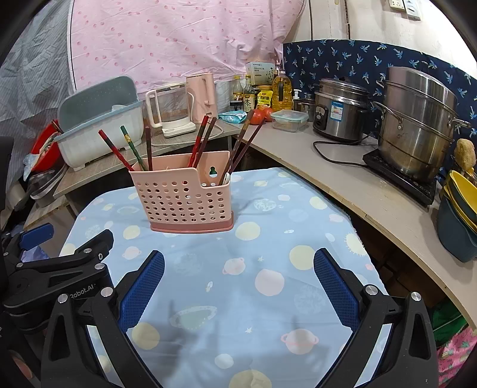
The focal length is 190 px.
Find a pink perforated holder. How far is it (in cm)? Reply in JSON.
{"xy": [176, 202], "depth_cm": 32.9}
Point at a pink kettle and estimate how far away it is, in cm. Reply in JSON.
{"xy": [201, 87], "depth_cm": 71.2}
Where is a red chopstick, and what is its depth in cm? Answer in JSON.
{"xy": [103, 135], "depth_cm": 24.0}
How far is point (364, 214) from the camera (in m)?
0.353
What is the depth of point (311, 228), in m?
0.367
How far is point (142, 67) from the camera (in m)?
0.643
